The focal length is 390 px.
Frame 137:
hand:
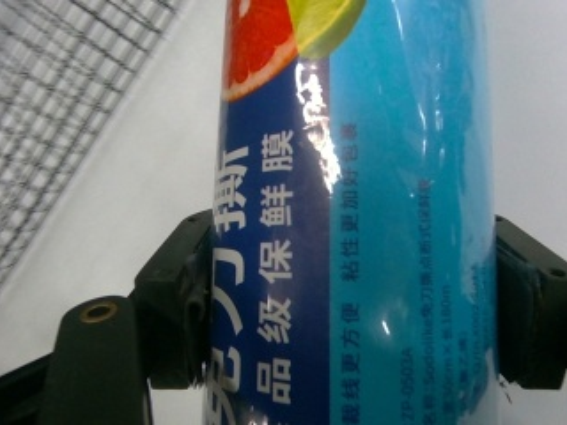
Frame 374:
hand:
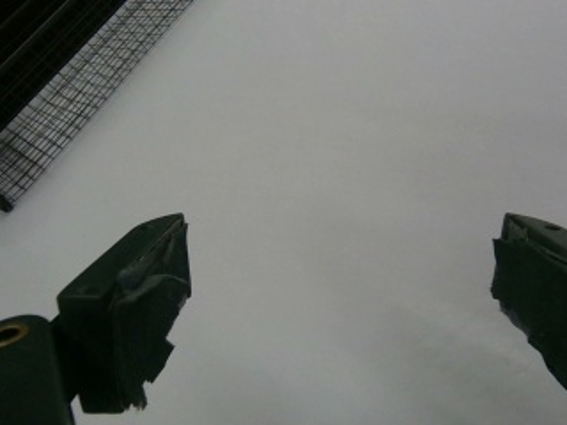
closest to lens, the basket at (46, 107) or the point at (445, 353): The point at (445, 353).
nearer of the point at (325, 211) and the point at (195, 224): The point at (325, 211).
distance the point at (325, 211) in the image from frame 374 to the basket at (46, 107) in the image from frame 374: 0.380 m.
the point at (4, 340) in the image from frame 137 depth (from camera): 0.213 m.
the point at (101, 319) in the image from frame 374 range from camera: 0.065 m.
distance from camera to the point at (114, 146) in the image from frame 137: 0.200 m.
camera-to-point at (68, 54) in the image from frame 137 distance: 0.217 m.
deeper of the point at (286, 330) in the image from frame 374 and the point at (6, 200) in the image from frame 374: The point at (6, 200) in the image from frame 374.
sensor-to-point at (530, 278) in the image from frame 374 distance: 0.079 m.
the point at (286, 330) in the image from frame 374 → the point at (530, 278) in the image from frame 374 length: 0.127 m.
